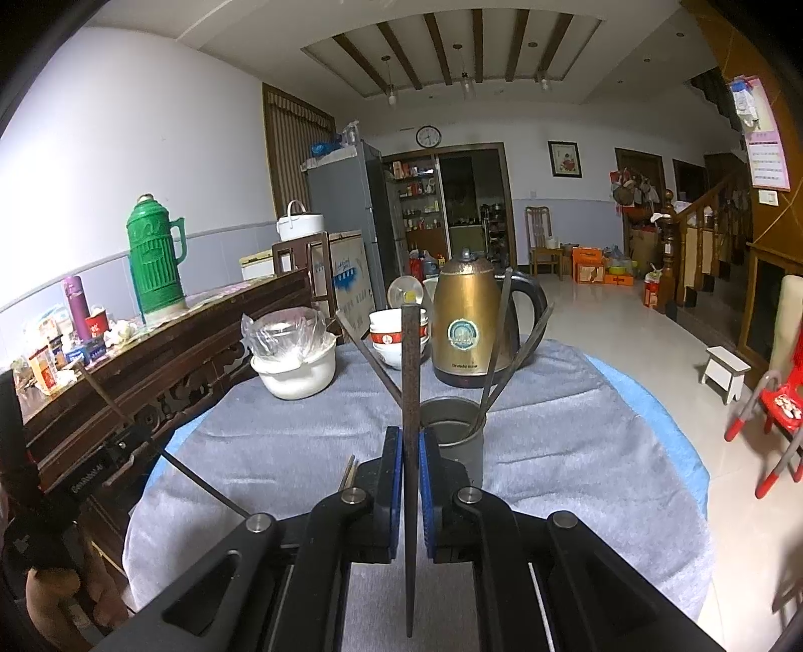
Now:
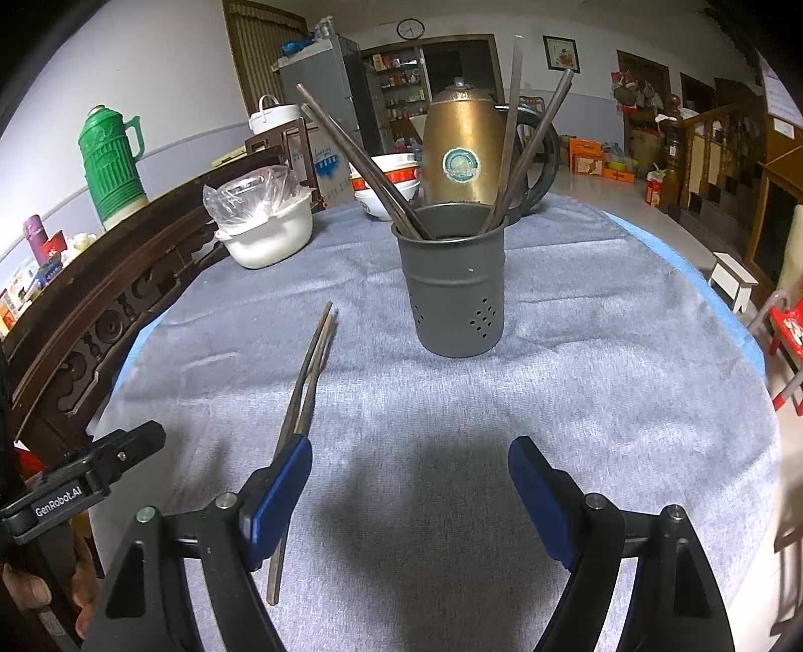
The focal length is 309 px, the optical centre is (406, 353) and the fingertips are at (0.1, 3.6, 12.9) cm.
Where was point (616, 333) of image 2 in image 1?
[569, 486]
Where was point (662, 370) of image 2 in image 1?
[602, 513]
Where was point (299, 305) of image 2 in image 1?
[327, 448]
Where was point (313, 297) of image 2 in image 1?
[338, 443]
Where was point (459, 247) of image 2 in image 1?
[449, 447]
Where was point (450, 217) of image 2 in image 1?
[447, 407]
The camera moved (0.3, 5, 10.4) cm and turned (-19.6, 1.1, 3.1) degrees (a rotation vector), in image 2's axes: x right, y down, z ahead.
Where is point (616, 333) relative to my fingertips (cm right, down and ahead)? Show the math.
Same point in image 1: (569, 486)
Lens distortion: noticeable, but triangulation still works here
Without the rotation = (569, 486) rotated by (19.6, -1.1, -3.1) degrees = (553, 364)
Parallax in x = 553 - 616 = -63 px
Pixels from centre = 553 - 406 = 147 px
Depth = (focal length * move right - pixels from centre * move ahead) / parallax = (309 * 0.3 - 147 * 10.4) / (-63) = (92.7 - 1528.8) / (-63) = -1436.1 / (-63) = 22.8 cm
Right of the camera: about 18.6 cm
Down from the camera: about -1.8 cm
Offset = (right, down, depth) - fingertips = (18.6, -1.8, 22.8) - (0.1, 3.6, 12.9) = (18.5, -5.4, 9.9) cm
Would closing now pinch that exact spot? no
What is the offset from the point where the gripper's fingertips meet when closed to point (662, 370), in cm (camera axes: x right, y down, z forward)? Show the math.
Same point in image 1: (602, 513)
Lens distortion: too large to triangulate
Depth: about 18.4 cm
Right of the camera: about 20.5 cm
Down from the camera: about 1.4 cm
Offset = (right, down, depth) - fingertips = (20.5, 1.4, 18.4) - (0.1, 3.6, 12.9) = (20.4, -2.2, 5.5) cm
Would closing now pinch that exact spot? no
